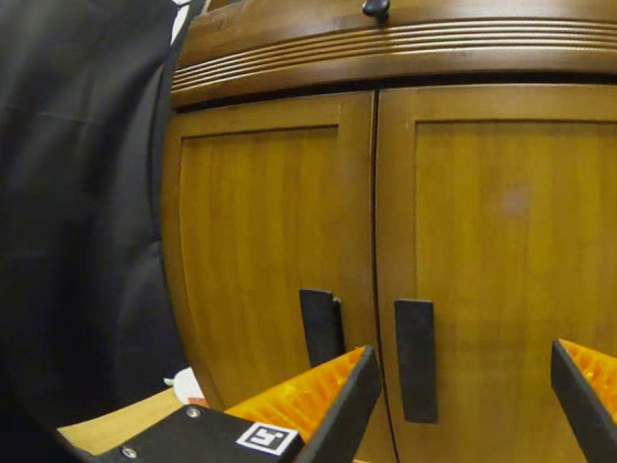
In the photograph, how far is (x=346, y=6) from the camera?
29.7 cm

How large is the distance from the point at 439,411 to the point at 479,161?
29.1 cm

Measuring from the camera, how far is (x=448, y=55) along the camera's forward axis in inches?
9.84

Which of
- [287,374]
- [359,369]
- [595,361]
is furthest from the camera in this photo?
[287,374]

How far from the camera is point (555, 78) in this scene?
21.6cm

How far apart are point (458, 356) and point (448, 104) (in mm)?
262

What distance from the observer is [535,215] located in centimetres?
24.5

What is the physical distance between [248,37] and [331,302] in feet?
1.104

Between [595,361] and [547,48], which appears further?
[547,48]

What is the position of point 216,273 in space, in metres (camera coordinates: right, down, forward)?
(-0.116, 0.058, 0.425)

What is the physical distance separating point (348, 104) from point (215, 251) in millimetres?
244

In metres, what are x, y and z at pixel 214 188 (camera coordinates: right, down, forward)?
(-0.113, -0.051, 0.406)

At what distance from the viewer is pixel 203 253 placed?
0.431 meters

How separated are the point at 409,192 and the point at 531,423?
0.302 metres

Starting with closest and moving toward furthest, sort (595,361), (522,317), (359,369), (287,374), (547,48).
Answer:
(595,361)
(359,369)
(547,48)
(522,317)
(287,374)

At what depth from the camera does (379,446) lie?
0.358 metres

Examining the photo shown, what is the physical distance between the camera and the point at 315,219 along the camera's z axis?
0.346 metres

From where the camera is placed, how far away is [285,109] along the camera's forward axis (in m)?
0.340

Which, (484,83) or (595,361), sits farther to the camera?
(484,83)

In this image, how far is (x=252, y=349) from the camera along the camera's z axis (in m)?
0.417

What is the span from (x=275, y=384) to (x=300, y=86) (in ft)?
1.251

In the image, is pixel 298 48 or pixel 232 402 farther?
pixel 232 402

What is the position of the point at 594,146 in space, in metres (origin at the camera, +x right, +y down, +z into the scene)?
(0.225, -0.075, 0.209)
